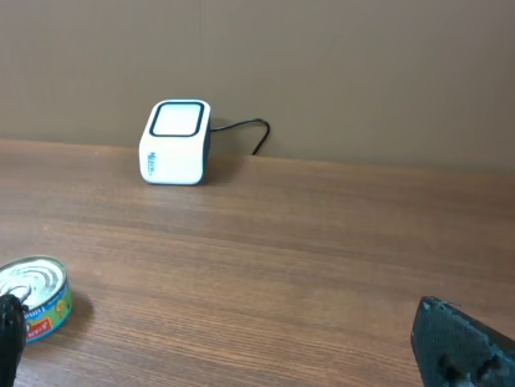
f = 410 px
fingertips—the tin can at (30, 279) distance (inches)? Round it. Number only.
12

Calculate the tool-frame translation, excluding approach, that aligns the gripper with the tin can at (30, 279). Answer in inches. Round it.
6 to the left / 6 down

